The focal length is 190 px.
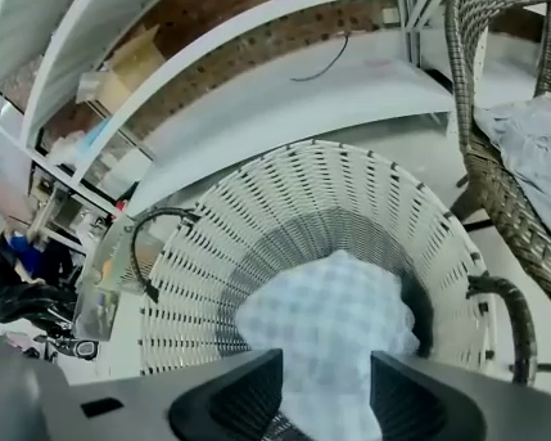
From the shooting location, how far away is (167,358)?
22.5 cm

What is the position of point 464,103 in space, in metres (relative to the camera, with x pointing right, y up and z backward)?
(0.202, 0.151, -0.147)

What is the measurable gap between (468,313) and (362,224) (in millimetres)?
248

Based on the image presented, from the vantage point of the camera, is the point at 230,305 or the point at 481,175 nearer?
the point at 481,175

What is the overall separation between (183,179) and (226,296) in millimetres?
842

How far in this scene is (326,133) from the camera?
0.95 m

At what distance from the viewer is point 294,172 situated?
31.8cm

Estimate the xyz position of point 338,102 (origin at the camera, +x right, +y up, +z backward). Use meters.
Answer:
(0.235, 0.501, -0.741)

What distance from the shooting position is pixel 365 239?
0.36 m

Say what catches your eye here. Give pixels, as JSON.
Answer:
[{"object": "checked cloth", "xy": [328, 314]}]

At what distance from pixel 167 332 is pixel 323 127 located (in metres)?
0.79

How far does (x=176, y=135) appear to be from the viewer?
1.47 meters

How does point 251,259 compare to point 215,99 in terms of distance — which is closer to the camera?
point 251,259

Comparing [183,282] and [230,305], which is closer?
[183,282]

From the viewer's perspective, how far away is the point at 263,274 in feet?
1.35

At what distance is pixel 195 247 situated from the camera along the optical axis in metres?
0.31

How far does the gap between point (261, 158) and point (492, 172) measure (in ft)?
1.00

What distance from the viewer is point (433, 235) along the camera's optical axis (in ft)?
0.50
